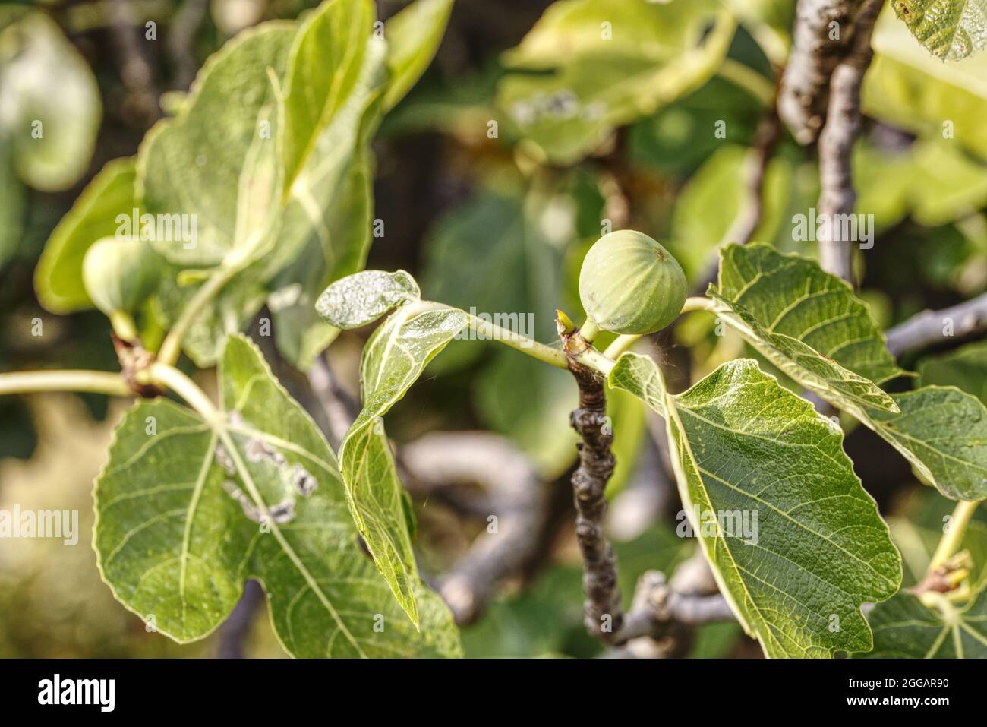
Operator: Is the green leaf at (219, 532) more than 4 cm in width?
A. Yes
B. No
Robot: A
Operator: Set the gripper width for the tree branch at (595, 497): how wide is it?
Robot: 0.9 cm
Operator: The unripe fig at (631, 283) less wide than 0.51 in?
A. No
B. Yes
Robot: A
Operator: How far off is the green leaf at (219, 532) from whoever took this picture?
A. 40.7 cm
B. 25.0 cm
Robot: A
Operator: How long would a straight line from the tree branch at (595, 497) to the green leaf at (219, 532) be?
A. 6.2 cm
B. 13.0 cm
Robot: B
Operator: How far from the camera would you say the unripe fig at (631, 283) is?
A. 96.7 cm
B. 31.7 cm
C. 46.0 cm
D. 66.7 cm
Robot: B
